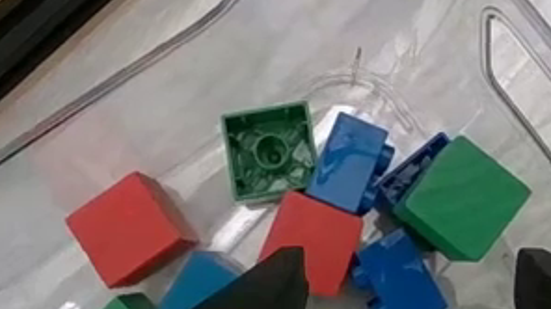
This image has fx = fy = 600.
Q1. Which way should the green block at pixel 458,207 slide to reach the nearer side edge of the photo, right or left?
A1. Right.

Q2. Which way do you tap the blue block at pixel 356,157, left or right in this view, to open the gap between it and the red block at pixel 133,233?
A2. Right.

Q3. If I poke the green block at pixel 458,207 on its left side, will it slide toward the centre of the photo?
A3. No.

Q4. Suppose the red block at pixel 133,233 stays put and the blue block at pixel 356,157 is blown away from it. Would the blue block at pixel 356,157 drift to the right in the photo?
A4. Yes.

